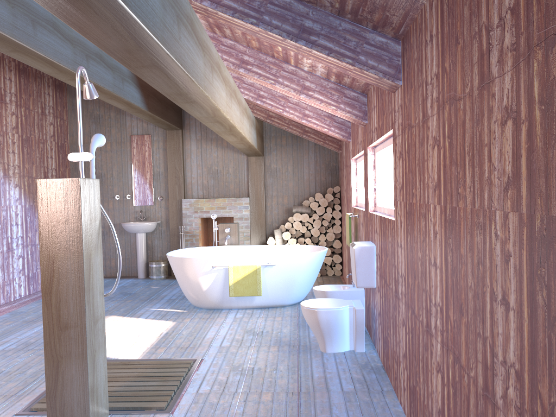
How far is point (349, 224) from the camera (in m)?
5.479
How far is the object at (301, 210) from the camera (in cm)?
775.4
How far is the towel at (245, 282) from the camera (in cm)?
544.5
